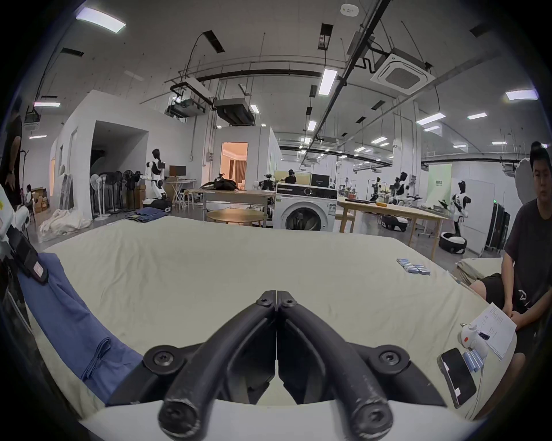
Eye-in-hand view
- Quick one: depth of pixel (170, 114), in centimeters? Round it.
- 432cm.
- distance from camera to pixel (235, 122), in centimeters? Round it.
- The depth is 554cm.
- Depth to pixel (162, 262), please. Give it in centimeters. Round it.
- Around 47cm.
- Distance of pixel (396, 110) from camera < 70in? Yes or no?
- no
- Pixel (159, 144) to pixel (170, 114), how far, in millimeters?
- I get 1417mm.
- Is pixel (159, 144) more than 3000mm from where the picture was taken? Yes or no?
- yes
